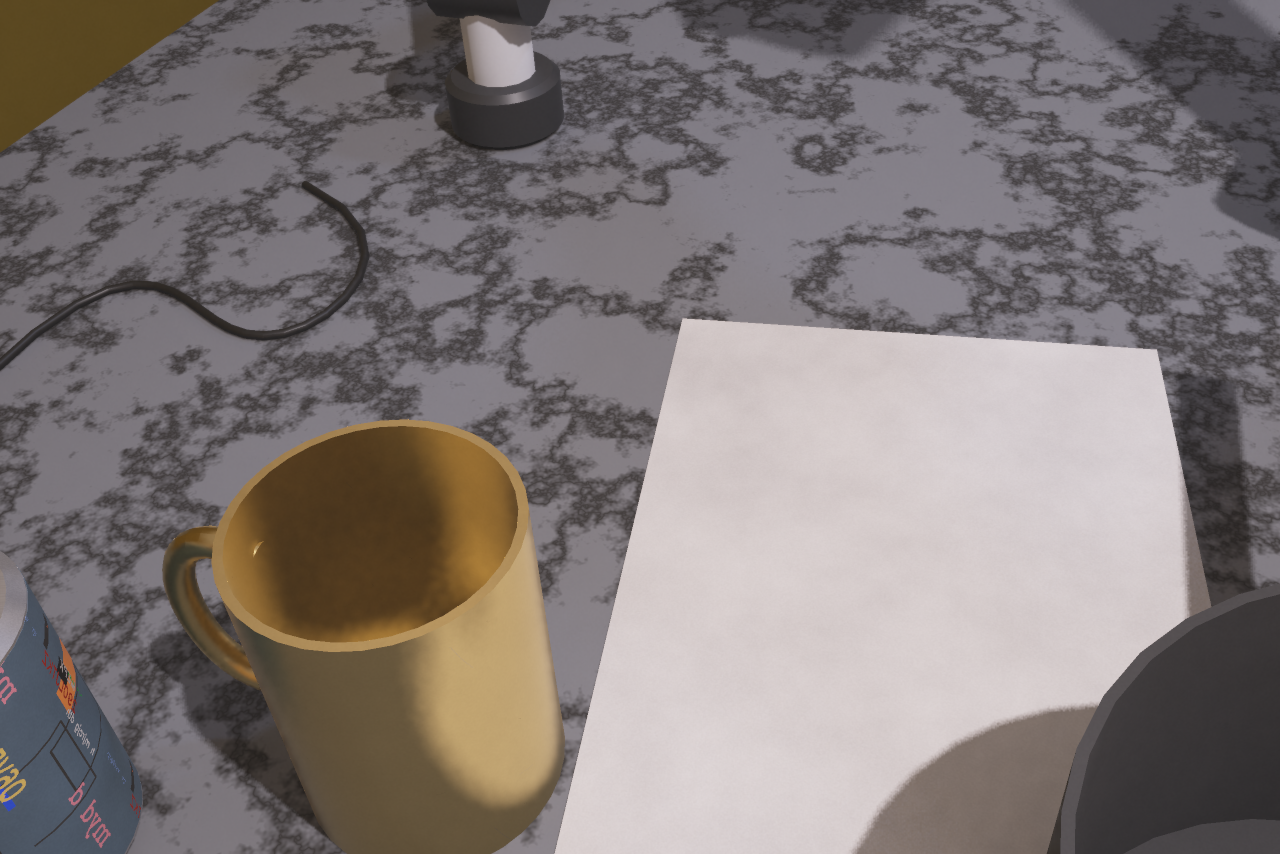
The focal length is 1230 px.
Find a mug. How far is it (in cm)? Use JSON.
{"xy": [377, 566], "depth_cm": 41.9}
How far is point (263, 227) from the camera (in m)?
0.681
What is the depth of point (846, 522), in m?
0.496
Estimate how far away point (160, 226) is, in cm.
68.7
